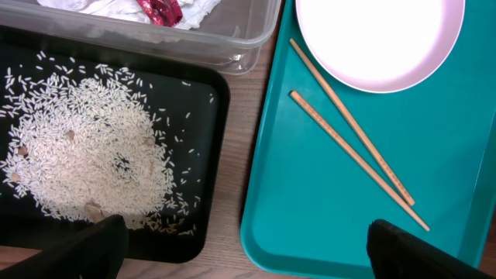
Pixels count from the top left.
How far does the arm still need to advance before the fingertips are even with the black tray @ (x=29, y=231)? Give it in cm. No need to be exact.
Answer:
11 cm more.
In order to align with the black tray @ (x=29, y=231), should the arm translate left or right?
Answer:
For the black tray @ (x=29, y=231), it's left.
